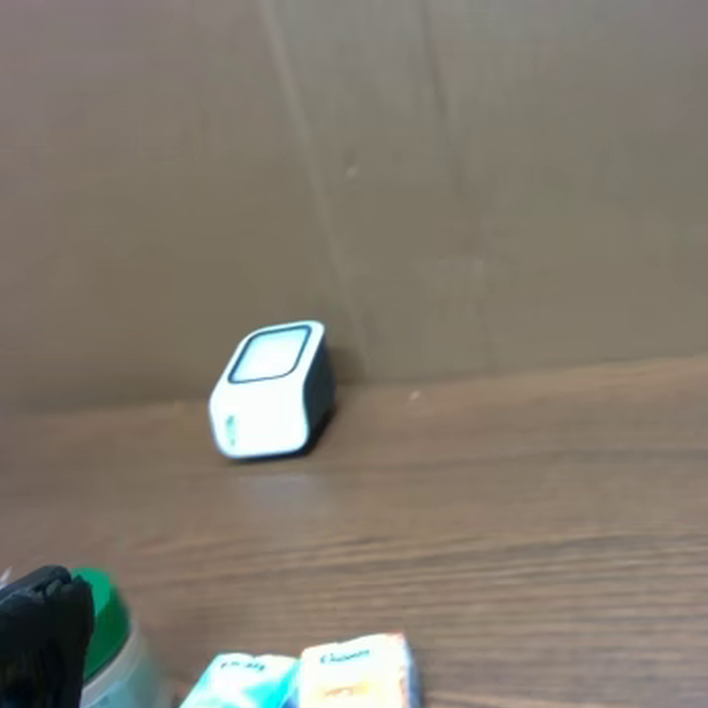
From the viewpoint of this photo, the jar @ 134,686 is 31.6cm away.
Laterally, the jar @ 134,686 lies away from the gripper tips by 14.3cm left.
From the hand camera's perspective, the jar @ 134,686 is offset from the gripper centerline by 20.3cm down.
